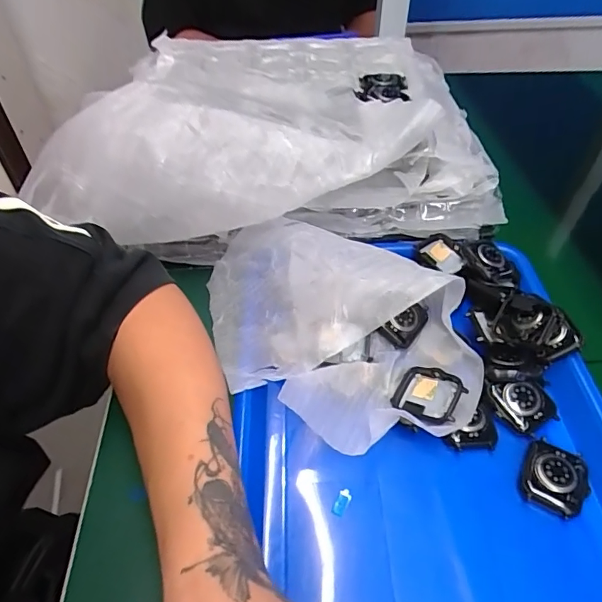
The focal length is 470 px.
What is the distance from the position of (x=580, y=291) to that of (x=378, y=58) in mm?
797

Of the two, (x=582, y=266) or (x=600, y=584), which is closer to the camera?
(x=600, y=584)

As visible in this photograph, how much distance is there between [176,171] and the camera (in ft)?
1.242

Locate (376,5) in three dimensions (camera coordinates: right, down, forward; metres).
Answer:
(0.158, -0.617, 0.976)

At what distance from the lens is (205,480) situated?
0.681 feet

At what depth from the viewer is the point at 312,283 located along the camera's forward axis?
0.347 meters

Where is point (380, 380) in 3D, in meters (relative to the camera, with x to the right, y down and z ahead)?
(0.056, 0.057, 0.334)

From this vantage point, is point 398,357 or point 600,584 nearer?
point 600,584

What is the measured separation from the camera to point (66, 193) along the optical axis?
1.275 ft

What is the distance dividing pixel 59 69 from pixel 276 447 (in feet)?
4.367

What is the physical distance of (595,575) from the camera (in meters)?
0.266

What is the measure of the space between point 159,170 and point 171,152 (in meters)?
0.018

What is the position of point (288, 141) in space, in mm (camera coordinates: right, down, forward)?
(-10, -128, 377)

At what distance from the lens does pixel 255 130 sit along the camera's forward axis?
381 mm

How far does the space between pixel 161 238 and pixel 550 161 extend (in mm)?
777

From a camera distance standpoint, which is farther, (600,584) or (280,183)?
(280,183)

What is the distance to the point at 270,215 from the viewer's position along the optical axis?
377 mm

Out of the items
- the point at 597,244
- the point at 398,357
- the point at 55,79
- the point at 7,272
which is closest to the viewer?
the point at 7,272

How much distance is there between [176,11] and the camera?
0.967 m

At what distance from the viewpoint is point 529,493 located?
0.972 feet

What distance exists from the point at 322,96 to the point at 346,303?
0.680 feet

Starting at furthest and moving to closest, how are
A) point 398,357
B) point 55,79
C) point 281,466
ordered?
point 55,79 > point 398,357 > point 281,466

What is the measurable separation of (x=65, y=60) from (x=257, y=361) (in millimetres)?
1267
